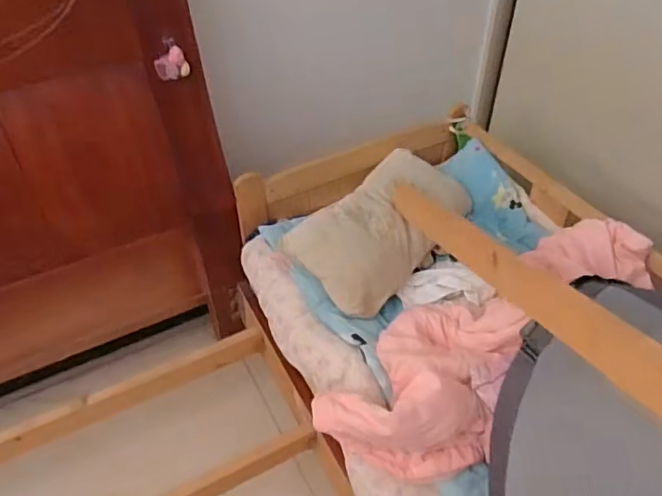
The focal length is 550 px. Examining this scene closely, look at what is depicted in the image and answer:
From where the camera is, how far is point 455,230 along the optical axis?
40.14 inches

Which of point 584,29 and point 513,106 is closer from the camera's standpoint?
point 584,29

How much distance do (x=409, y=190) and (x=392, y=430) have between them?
564 mm

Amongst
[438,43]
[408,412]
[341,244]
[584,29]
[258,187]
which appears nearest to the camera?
[408,412]

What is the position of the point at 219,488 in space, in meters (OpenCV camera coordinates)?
(-0.223, 0.484, 1.097)

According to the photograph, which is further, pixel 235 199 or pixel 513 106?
pixel 513 106

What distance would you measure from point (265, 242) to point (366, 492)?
1.815 feet

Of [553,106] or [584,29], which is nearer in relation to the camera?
[584,29]

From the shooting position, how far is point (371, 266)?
1143mm

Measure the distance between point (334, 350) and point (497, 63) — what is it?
1094mm

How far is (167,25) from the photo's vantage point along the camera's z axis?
3.476ft

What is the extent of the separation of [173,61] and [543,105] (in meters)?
1.121

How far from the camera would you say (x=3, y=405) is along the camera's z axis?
5.043 feet

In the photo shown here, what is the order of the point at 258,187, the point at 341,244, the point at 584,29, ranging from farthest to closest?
the point at 584,29, the point at 258,187, the point at 341,244

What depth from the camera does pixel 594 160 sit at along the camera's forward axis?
1.614 m

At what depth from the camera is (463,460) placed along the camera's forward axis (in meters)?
0.928

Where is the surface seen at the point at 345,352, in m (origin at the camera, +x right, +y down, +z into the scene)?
(0.027, 0.203, 1.057)

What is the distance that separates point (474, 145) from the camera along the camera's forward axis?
4.619 feet

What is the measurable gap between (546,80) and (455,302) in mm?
832

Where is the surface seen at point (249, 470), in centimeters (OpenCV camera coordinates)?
(-16.8, 45.8, 112.5)

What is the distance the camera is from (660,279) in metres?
1.080

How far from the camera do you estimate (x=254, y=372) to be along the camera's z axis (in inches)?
58.40

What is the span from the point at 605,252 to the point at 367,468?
0.633 metres
